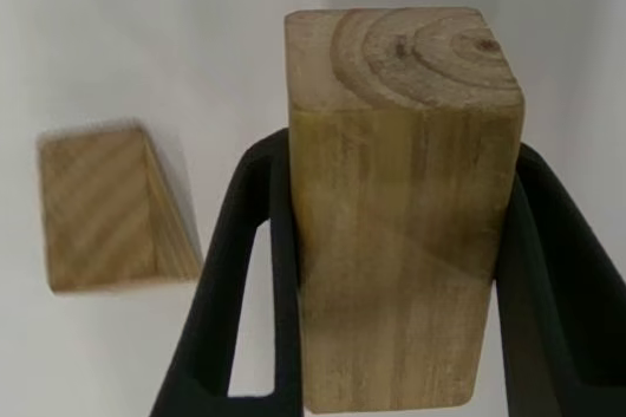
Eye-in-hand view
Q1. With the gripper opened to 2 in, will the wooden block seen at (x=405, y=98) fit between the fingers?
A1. yes

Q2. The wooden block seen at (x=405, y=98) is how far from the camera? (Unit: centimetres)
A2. 9.6 cm

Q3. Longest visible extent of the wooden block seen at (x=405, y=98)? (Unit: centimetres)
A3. 6.4 cm

